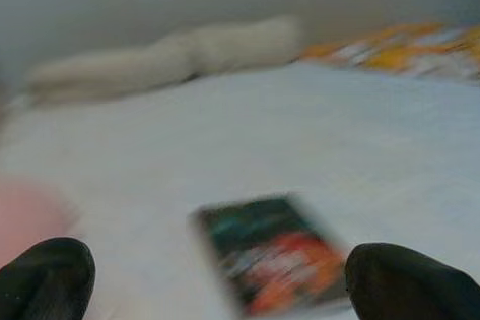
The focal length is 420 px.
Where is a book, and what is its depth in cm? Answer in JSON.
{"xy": [279, 262], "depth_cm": 46.3}
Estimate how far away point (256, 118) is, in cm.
89.9
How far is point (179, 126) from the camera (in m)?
0.90
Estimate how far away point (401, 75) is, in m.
1.05
